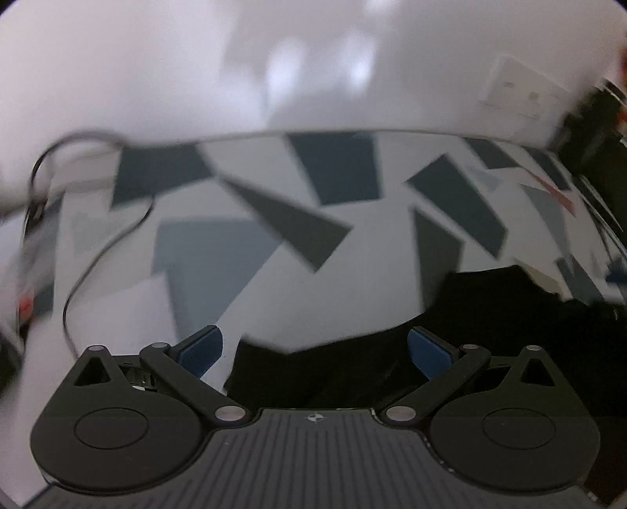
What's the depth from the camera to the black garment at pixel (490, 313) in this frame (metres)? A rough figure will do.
0.20

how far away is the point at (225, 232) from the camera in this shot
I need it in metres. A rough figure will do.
0.22

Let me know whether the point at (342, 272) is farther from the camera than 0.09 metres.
Yes.

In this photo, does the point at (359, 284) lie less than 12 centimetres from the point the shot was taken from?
No.

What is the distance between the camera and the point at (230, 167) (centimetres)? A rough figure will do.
26

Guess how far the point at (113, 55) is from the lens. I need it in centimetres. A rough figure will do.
17

